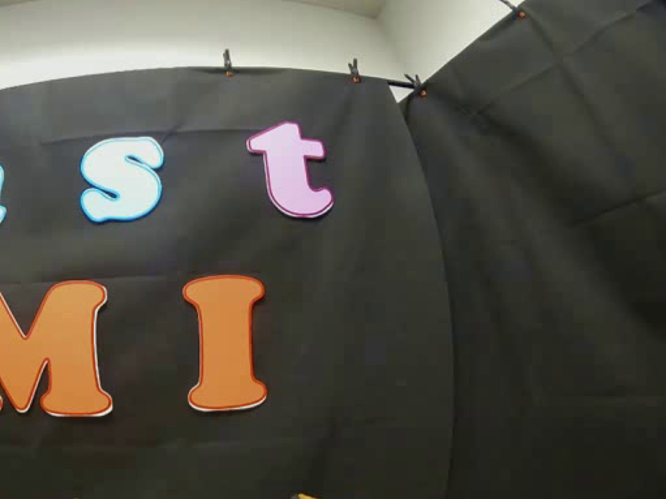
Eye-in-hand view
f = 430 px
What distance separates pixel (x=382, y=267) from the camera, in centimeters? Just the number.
97.9
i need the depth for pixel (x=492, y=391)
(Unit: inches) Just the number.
33.9
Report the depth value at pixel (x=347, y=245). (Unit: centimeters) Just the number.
96.6
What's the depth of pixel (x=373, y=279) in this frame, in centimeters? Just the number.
96.2
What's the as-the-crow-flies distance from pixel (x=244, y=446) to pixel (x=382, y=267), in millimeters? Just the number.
545
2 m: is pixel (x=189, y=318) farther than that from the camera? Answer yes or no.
No.
